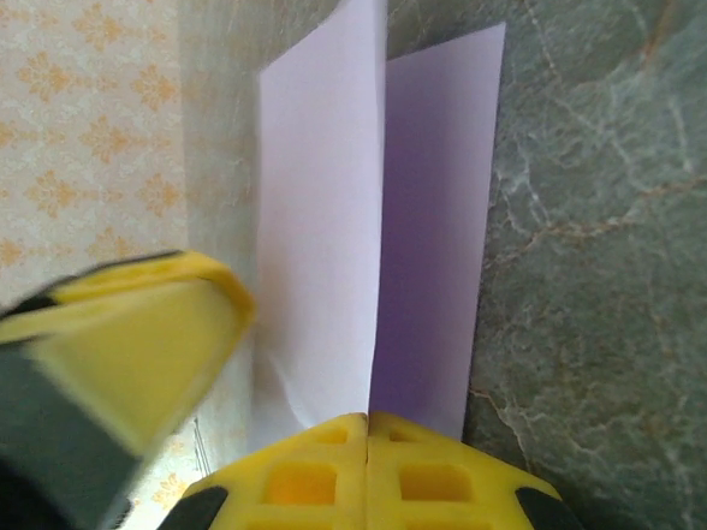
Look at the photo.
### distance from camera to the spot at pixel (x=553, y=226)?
64 millimetres.

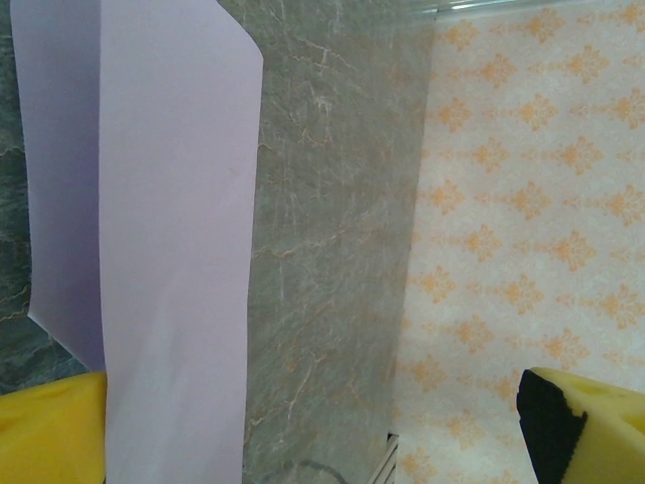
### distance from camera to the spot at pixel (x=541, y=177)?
597 millimetres.

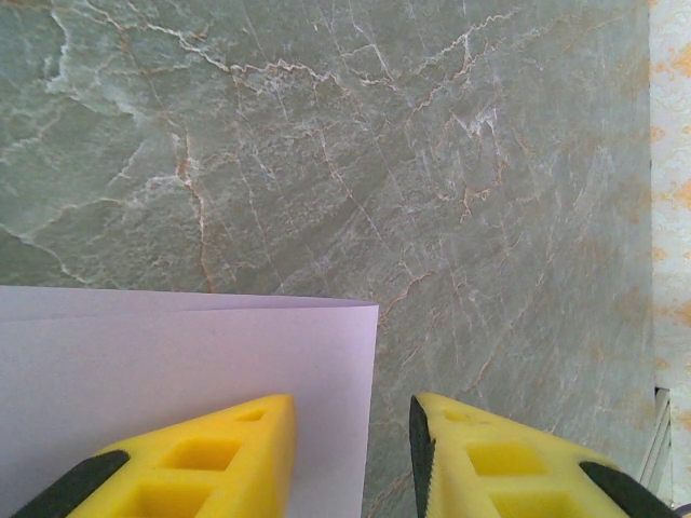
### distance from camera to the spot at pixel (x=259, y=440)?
73 millimetres.

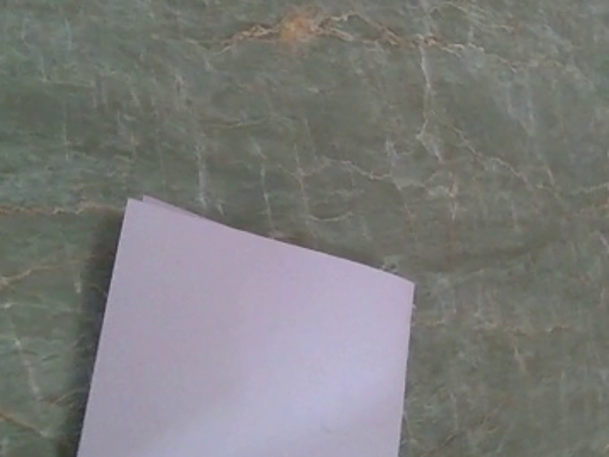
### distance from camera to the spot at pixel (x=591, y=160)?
328 millimetres.

